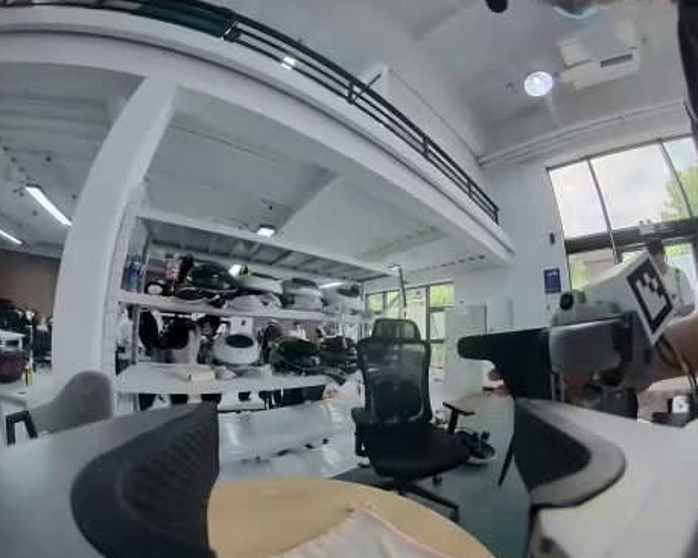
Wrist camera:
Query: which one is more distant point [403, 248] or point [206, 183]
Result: point [403, 248]
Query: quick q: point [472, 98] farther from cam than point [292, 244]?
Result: yes
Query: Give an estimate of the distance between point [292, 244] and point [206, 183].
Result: ~1.83 metres
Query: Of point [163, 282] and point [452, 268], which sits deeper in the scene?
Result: point [452, 268]
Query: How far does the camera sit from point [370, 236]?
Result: ~3.88 metres
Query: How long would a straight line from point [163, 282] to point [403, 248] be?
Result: ~3.49 metres
